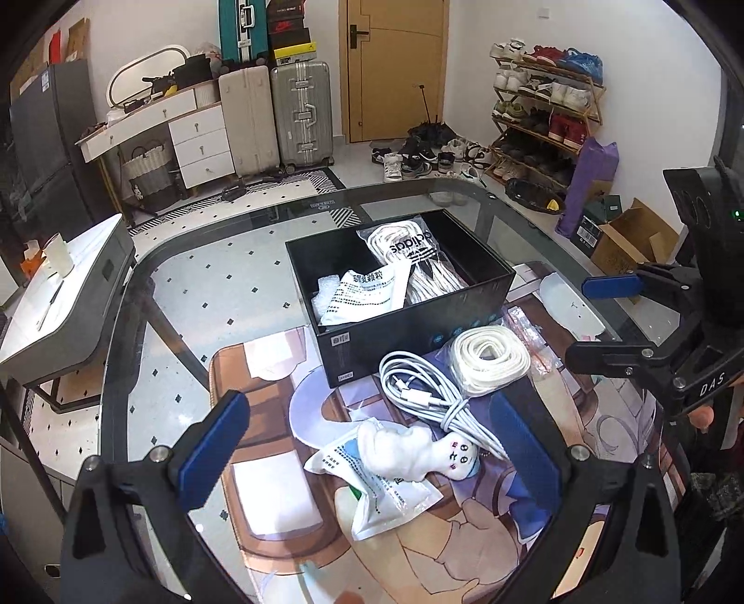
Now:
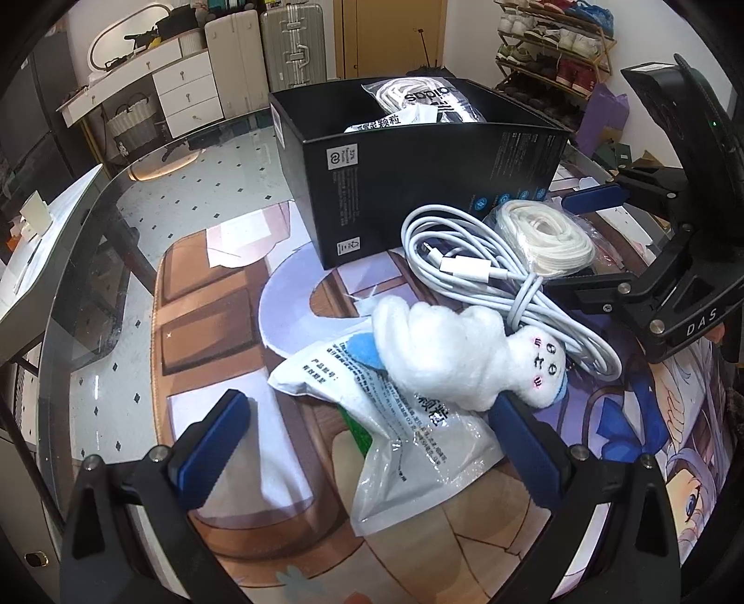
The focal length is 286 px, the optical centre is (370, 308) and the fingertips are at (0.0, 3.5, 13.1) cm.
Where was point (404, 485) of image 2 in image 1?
[379, 516]
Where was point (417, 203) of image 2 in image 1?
[390, 348]
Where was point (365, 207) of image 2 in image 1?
[355, 355]
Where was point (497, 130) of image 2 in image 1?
[447, 297]
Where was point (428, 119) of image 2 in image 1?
[401, 278]
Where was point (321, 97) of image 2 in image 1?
[324, 242]
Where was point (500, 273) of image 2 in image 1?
[435, 401]
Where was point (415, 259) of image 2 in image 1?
[386, 388]
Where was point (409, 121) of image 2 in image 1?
[388, 279]
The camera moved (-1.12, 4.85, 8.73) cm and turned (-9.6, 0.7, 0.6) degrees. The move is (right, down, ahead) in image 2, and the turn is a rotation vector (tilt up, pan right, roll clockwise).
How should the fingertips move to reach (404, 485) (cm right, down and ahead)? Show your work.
Match in image 1: (379, 516)
Lens distortion: too large to triangulate
Depth by eye ≈ 8.6 cm
Right of the camera ≈ 1.2 cm
Down from the camera ≈ 6.2 cm
Offset = (right, down, depth) - fingertips = (1.2, 6.2, 8.6) - (0.0, 3.5, 13.1) = (1.2, 2.7, -4.5) cm
Would closing now pinch that exact spot? no
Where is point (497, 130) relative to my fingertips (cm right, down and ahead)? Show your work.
Match in image 1: (447, 297)
Lens distortion: too large to triangulate
Depth by eye ≈ 11.4 cm
Right of the camera ≈ 6.5 cm
Down from the camera ≈ -9.0 cm
Offset = (right, down, depth) - fingertips = (6.5, -9.0, 11.4) - (0.0, 3.5, 13.1) = (6.5, -12.5, -1.7) cm
Would closing now pinch that exact spot? no
